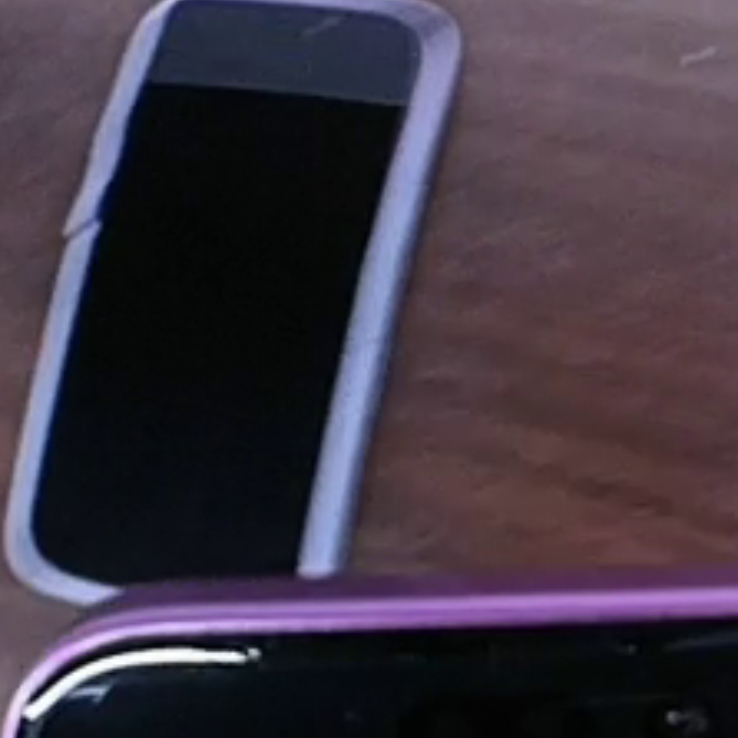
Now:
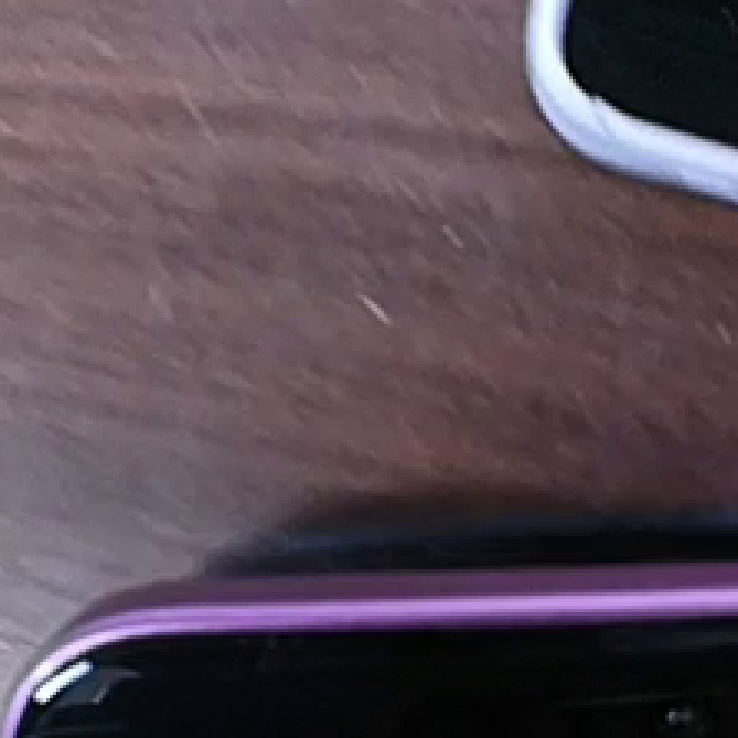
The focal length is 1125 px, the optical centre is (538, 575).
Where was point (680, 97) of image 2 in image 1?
[78, 558]
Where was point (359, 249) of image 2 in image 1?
out of view
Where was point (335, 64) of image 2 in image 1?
out of view
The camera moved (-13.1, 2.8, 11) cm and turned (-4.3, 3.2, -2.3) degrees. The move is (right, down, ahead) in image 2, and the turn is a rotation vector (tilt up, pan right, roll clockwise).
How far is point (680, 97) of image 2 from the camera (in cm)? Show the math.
Same point in image 1: (78, 558)
Lens distortion: too large to triangulate
Depth ≈ 11.9 cm
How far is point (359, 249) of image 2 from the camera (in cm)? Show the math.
Same point in image 1: out of view, so can't triangulate
Depth ≈ 12.8 cm
